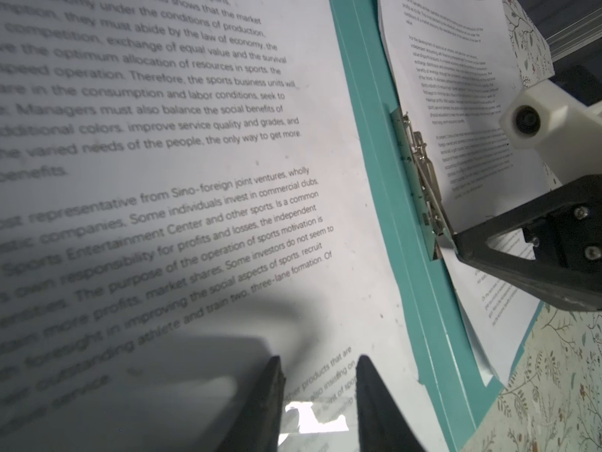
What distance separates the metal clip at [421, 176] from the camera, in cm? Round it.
~16cm

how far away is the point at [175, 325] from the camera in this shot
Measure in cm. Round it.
~8cm

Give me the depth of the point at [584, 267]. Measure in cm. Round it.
~13cm

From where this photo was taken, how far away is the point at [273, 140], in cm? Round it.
~11cm

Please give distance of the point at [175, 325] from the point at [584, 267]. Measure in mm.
~199mm

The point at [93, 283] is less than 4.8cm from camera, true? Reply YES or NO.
NO

